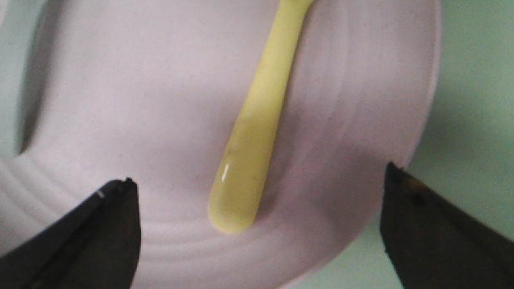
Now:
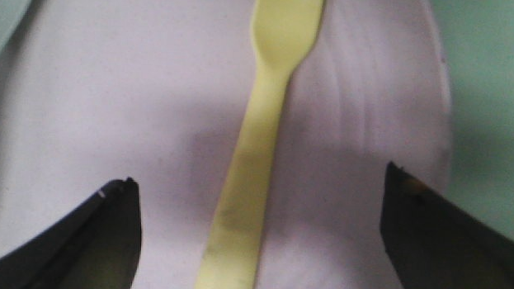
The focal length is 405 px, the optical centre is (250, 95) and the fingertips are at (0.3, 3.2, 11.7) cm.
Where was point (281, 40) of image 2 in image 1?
out of view
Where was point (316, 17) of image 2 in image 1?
out of view
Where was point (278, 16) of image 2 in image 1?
out of view
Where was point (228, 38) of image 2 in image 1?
out of view
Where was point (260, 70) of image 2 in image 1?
[282, 0]
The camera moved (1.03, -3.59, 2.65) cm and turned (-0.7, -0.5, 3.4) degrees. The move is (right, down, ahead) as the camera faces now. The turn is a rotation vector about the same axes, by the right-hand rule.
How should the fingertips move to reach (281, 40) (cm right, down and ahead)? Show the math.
Match in image 1: out of view, so can't triangulate
Depth by eye ≈ 15.5 cm
Right of the camera = (x − centre x) × depth ÷ focal length = (281 − 250) × 15.5 ÷ 405 = 1.2 cm
Down from the camera = (y − centre y) × depth ÷ focal length = (40 − 95) × 15.5 ÷ 405 = -2.1 cm
Offset = (right, down, depth) − fingertips = (1.2, -2.1, 15.5) − (0.3, 3.2, 11.7) = (0.9, -5.3, 3.8) cm
Between the fingers? no
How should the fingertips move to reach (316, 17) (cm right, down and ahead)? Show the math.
Match in image 1: out of view, so can't triangulate
Depth by eye ≈ 15.5 cm
Right of the camera = (x − centre x) × depth ÷ focal length = (316 − 250) × 15.5 ÷ 405 = 2.5 cm
Down from the camera = (y − centre y) × depth ÷ focal length = (17 − 95) × 15.5 ÷ 405 = -3.0 cm
Offset = (right, down, depth) − fingertips = (2.5, -3.0, 15.5) − (0.3, 3.2, 11.7) = (2.2, -6.2, 3.8) cm
Between the fingers? no
